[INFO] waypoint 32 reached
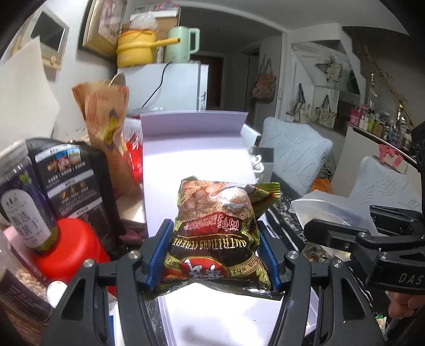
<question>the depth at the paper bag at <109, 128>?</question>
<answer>Maybe 7.6 in.</answer>
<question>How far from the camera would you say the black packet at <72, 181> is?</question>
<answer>It's roughly 6.8 in from the lens.</answer>
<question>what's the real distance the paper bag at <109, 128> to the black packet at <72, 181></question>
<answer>They're about 3.8 in apart.</answer>
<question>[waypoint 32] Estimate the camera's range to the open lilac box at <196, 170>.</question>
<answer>That's 12.1 in.</answer>
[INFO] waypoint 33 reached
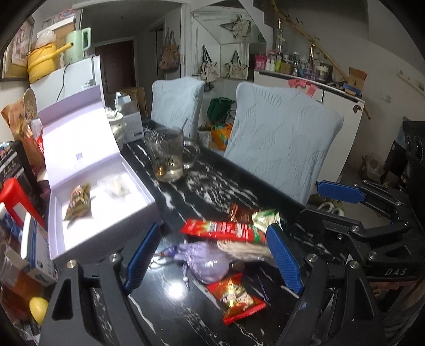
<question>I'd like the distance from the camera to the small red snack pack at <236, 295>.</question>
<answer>6.2 in or so.</answer>
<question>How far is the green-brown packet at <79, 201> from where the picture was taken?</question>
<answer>I'd say 10.1 in.</answer>
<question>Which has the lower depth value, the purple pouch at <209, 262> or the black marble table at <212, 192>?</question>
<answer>The purple pouch sits closer.</answer>
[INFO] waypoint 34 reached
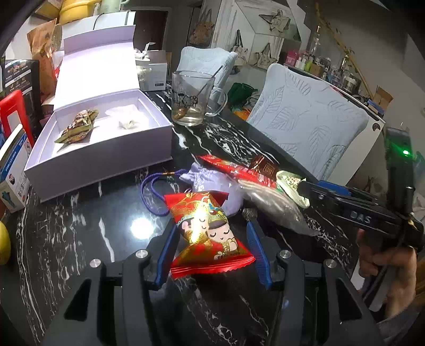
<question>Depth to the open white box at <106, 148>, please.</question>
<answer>The camera is 6.5 in from the open white box at <106, 148>.</answer>
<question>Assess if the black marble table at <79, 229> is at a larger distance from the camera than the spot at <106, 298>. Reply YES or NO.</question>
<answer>YES</answer>
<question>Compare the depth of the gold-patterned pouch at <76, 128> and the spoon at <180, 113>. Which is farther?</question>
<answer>the spoon</answer>
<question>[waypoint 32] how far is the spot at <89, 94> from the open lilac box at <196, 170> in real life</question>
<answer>About 9.6 in, straight-line.</answer>
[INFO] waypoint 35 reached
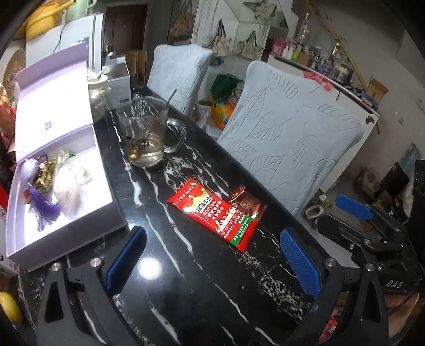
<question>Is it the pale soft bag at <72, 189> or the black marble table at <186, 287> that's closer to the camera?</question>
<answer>It looks like the black marble table is nearer.</answer>
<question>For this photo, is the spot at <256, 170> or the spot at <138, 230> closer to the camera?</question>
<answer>The spot at <138, 230> is nearer the lens.</answer>
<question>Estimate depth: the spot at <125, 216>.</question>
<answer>I'd say 8.5 in.</answer>
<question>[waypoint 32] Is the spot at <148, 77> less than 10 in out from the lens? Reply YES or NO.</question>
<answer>NO</answer>
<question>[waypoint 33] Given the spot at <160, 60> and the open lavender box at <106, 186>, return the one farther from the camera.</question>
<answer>The spot at <160, 60> is further.</answer>
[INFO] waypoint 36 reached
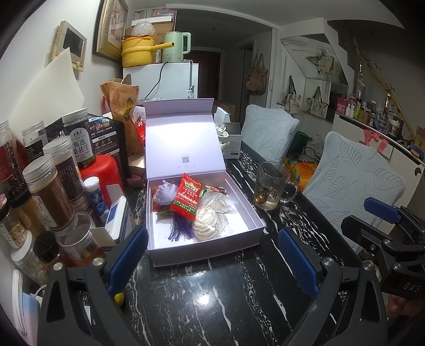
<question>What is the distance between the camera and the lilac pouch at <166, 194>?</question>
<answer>Around 13.9 in.</answer>
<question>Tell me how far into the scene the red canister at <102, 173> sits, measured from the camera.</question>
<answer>Somewhere near 10.5 in.</answer>
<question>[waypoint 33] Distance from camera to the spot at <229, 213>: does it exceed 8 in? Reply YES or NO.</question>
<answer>YES</answer>
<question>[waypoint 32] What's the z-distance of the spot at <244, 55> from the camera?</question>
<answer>The camera is 95.0 in from the spot at <244, 55>.</answer>
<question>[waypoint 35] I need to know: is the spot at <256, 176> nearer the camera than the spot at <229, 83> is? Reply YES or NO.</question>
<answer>YES</answer>
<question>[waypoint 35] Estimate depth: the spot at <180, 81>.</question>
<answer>23.1 in from the camera.</answer>
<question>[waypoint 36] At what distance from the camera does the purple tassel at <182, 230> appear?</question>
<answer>Roughly 13.3 in.</answer>
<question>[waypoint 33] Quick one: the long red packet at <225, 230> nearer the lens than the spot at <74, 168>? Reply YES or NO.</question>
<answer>YES</answer>
